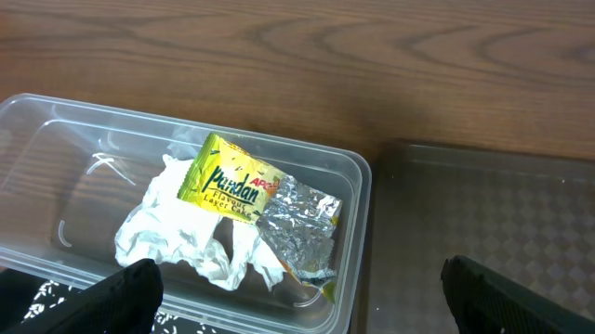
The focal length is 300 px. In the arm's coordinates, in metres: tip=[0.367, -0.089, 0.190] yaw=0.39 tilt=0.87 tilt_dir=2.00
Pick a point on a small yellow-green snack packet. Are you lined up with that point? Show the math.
Small yellow-green snack packet: pixel (230, 185)
Where the gripper would land, going straight down: (305, 291)
Error right in the image: about -0.060 m
Error up in the image: about 0.077 m
Image right, in the arm's axes = (cos(yaw), sin(yaw)) = (cos(0.39), sin(0.39)) = (0.925, 0.380)
Image up, in the arm's axes = (-sin(yaw), cos(yaw)) = (-0.380, 0.925)
Move = error right * image right + error up * image up = -0.060 * (0.925, 0.380) + 0.077 * (-0.380, 0.925) = (-0.085, 0.048) m
Target = tip + move = (0.367, -0.089) + (-0.085, 0.048) = (0.282, -0.041) m
Distance to move = sqrt((-0.085)^2 + 0.048^2) = 0.098 m
Lined up (within 0.02 m)? 0.098 >= 0.02, so no
